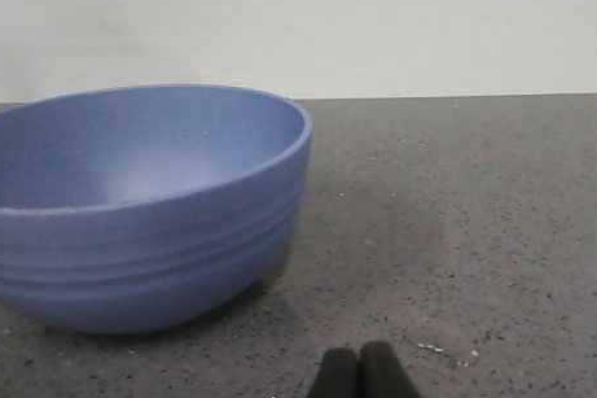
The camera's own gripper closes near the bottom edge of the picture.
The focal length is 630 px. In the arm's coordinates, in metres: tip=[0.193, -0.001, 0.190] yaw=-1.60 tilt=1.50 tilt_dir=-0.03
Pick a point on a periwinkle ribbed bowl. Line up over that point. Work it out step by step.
Periwinkle ribbed bowl: pixel (118, 210)
Spot straight below the gripper: below the image
Error right in the image ~ -0.070 m
Error up in the image ~ 0.080 m
Image right, in the arm's axes = (cos(yaw), sin(yaw)) = (cos(-1.60), sin(-1.60)) = (-0.029, -1.000)
Image up, in the arm's axes = (-sin(yaw), cos(yaw)) = (1.000, -0.029)
Move = error right * image right + error up * image up = -0.070 * (-0.029, -1.000) + 0.080 * (1.000, -0.029) = (0.082, 0.068) m
Target = tip + move = (0.193, -0.001) + (0.082, 0.068) = (0.275, 0.067) m
Distance to move = sqrt(0.082**2 + 0.068**2) = 0.107 m
Lined up already (within 0.02 m)? 0.107 >= 0.02, so no
